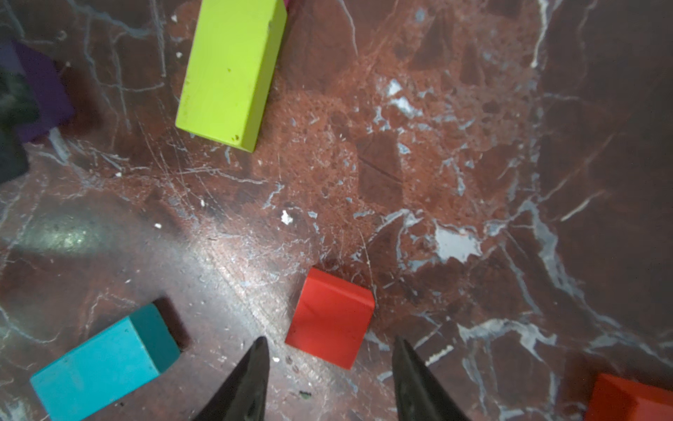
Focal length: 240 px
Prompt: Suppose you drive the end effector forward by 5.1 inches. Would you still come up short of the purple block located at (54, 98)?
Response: No.

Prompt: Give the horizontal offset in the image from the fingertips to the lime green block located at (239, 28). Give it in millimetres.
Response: Left 36 millimetres.

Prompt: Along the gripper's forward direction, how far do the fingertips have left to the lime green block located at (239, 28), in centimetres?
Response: 5.1 centimetres.

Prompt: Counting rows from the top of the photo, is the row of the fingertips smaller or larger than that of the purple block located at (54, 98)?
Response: Larger.

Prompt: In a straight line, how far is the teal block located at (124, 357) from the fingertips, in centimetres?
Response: 9.4 centimetres.

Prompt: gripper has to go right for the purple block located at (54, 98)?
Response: No.

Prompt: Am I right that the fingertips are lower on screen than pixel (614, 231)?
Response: Yes.

